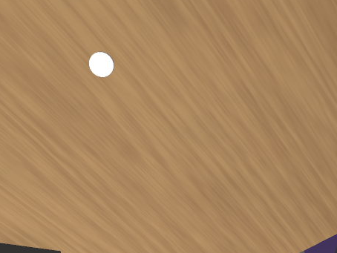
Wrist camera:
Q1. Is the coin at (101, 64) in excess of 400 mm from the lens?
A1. No.

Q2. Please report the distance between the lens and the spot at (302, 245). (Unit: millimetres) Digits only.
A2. 286

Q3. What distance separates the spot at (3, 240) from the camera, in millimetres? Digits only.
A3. 281

